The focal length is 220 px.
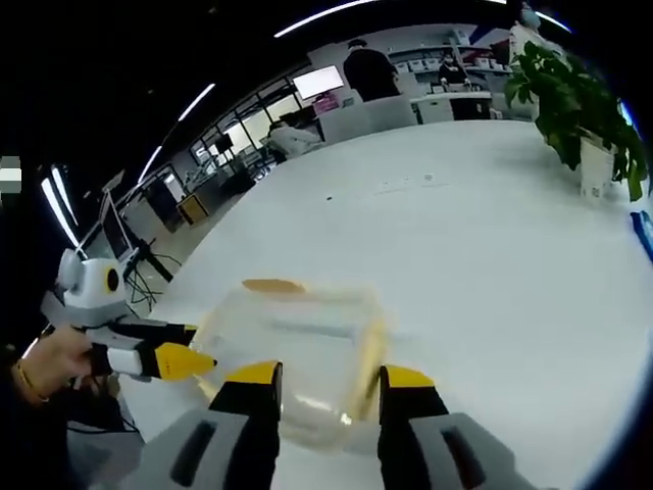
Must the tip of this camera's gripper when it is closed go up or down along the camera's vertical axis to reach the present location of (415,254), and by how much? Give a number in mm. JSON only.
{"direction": "up", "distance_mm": 62}

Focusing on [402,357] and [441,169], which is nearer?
[402,357]

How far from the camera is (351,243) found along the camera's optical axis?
1.011 ft

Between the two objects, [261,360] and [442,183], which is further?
[442,183]

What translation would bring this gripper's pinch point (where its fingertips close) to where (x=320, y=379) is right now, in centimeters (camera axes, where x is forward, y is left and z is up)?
(4.9, 1.8, -5.5)

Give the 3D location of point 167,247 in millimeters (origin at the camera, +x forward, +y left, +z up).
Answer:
(3866, 3636, 298)

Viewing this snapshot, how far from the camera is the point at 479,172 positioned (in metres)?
0.319

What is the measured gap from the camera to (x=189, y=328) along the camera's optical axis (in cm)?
20.0

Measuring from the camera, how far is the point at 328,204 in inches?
17.05

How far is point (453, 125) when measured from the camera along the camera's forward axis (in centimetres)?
61.7

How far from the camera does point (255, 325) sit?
0.261 meters

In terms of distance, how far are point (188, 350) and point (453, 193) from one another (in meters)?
0.408

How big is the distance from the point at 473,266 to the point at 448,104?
2535 mm

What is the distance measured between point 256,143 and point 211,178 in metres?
1.453

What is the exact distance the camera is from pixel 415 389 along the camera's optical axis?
0.248 ft

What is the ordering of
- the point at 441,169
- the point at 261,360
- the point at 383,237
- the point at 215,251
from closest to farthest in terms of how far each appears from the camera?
1. the point at 261,360
2. the point at 383,237
3. the point at 441,169
4. the point at 215,251

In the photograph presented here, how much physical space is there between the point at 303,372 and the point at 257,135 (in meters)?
5.513

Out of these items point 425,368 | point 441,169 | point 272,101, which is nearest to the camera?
point 425,368

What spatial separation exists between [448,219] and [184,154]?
6549 mm

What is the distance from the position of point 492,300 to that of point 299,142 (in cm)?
214.8

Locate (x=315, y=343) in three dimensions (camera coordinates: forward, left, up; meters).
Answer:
(0.210, 0.013, -0.086)

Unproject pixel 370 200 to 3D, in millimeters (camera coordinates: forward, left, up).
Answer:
(378, -79, 111)

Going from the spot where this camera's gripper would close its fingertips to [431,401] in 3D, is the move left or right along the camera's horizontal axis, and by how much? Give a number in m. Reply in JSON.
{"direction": "right", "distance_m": 0.030}

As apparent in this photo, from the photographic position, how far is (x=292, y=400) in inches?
6.60

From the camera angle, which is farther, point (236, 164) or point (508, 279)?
point (236, 164)

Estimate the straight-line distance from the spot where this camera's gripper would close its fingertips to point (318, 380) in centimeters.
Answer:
7.7

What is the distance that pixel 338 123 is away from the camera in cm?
84.1
